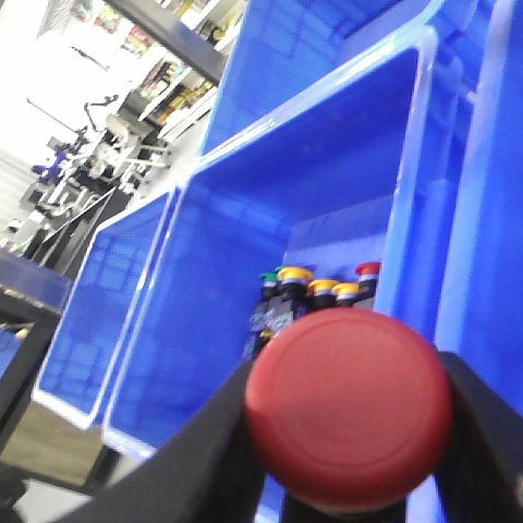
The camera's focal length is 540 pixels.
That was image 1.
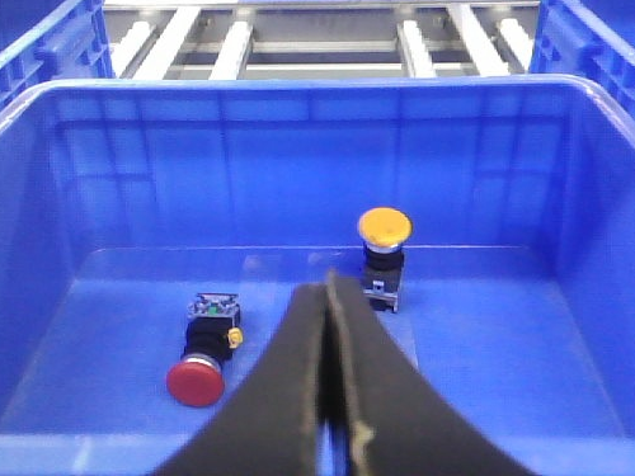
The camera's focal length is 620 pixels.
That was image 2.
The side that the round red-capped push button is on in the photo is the left.
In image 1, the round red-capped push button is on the right.
